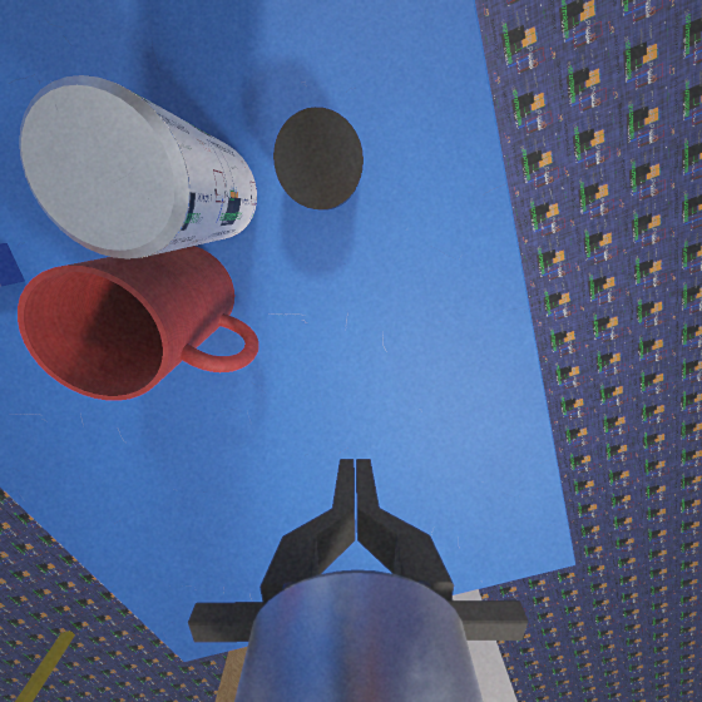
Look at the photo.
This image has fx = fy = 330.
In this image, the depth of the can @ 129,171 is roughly 0.13 meters.
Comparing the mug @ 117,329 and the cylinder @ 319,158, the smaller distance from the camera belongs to the cylinder.
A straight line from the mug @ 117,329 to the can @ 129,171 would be 0.14 meters long.
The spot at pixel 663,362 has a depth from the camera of 1.27 meters.
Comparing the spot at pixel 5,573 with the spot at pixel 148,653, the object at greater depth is the spot at pixel 148,653.
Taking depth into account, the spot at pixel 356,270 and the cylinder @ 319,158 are 0.09 meters apart.
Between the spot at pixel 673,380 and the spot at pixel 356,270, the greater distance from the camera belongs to the spot at pixel 673,380.
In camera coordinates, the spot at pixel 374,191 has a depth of 0.25 meters.
